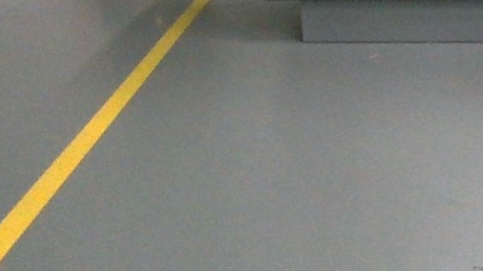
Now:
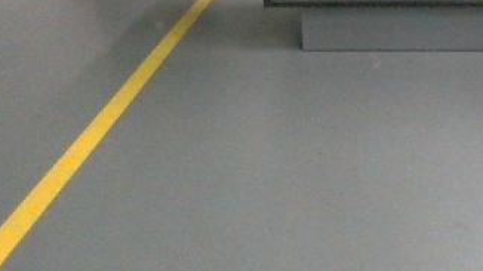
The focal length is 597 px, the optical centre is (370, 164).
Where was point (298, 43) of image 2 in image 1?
[298, 35]
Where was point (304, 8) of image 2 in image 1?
[304, 1]
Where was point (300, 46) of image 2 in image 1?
[300, 38]
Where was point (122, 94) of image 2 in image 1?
[128, 84]
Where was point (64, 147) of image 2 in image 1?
[74, 133]
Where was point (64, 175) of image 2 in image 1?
[75, 159]
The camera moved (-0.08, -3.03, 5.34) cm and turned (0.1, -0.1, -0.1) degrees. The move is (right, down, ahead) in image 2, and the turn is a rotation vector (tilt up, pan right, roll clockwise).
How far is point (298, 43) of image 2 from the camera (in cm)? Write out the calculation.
In image 1: (298, 35)
Lens distortion: small
Without the rotation = (298, 35) rotated by (-0.1, 0.1, 0.1) degrees = (299, 36)
Disparity in y = 36 − 43 = -7 px, too small to triangulate
Estimated depth ≈ 182.0 cm
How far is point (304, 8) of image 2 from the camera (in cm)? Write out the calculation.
In image 1: (304, 1)
Lens distortion: small
Without the rotation = (304, 1) rotated by (-0.1, 0.1, 0.1) degrees = (305, 2)
Disparity in y = 2 − 8 = -6 px, too small to triangulate
Estimated depth ≈ 168.8 cm
